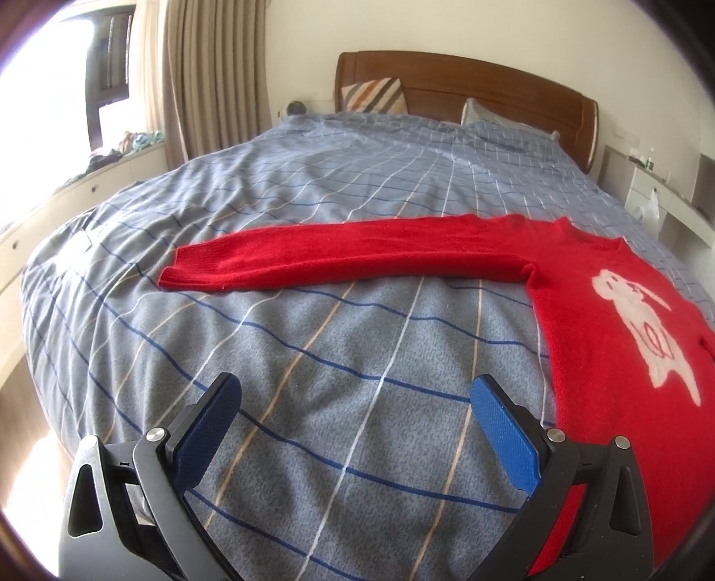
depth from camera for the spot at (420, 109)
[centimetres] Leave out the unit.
144

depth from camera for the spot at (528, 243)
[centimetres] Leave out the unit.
27

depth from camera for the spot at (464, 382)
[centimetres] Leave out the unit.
14

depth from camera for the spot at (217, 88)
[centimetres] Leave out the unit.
138

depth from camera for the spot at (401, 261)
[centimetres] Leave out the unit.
21

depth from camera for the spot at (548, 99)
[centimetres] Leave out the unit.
107

